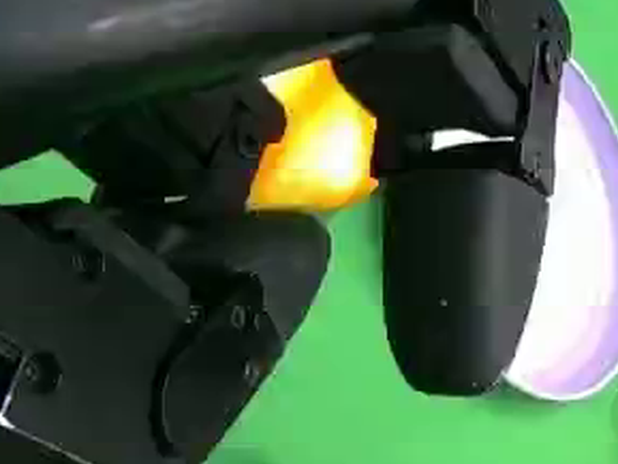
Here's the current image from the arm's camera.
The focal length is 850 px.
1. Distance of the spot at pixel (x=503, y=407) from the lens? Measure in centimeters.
39.0 centimeters
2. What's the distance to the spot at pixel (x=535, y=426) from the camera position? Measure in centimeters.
40.3 centimeters
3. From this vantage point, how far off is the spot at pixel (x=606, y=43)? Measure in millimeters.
544 millimeters
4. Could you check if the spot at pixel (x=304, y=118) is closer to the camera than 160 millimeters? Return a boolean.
false
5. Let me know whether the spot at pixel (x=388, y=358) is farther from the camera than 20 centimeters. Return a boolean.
true
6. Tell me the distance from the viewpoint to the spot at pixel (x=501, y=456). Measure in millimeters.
381 millimeters
